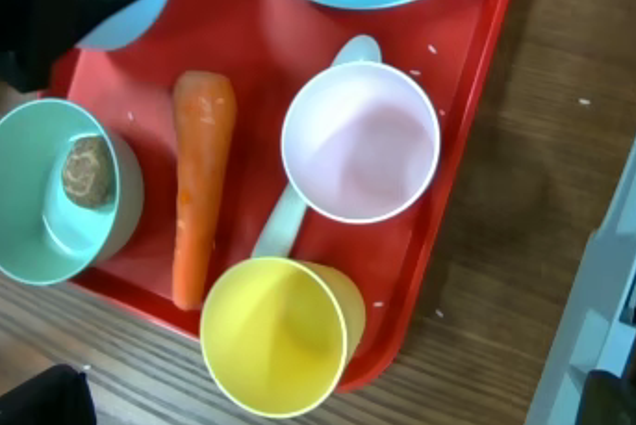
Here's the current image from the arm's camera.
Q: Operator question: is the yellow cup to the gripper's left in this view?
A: yep
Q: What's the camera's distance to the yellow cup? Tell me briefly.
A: Close to 13.9 in.
